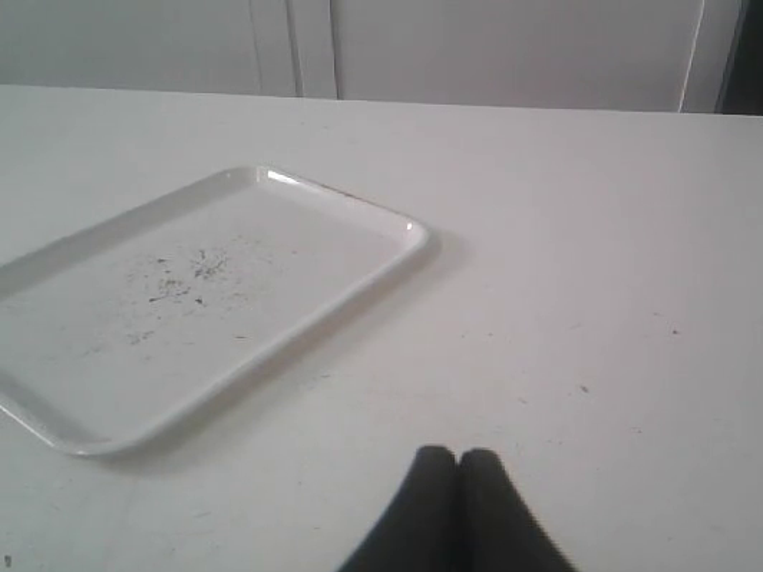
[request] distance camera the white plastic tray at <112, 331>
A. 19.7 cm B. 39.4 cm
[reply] B
